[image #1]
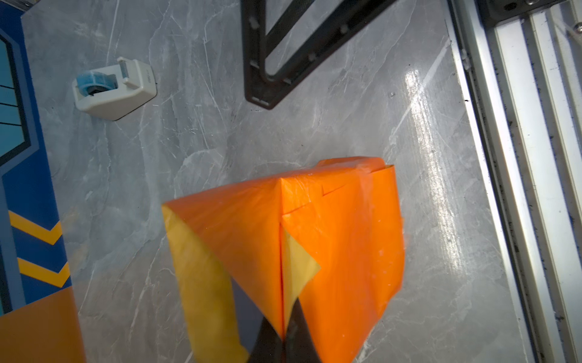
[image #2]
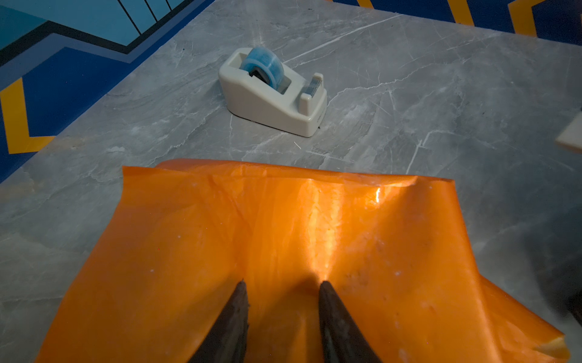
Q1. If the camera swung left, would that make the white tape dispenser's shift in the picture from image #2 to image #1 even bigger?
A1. no

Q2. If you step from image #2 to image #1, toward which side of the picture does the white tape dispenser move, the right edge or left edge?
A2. left edge

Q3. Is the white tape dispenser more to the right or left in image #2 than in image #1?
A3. right

